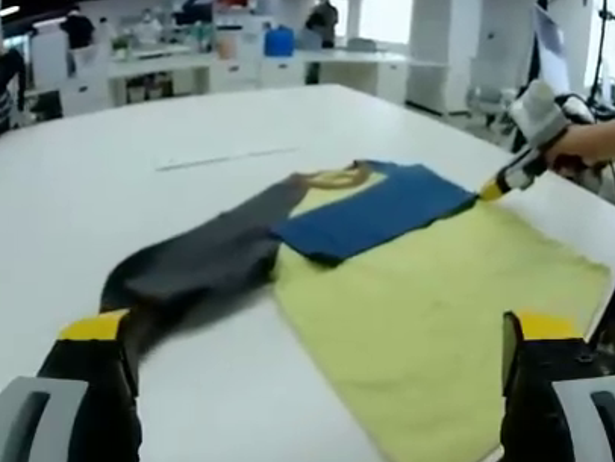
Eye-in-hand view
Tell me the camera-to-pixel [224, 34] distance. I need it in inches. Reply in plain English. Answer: Close to 84.8 inches.
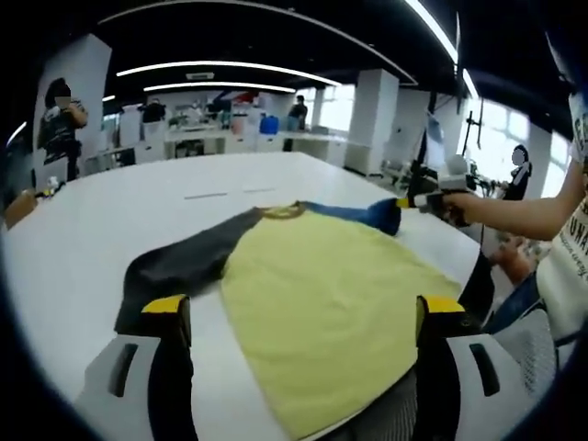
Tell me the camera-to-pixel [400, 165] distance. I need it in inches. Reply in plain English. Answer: Close to 119.4 inches.
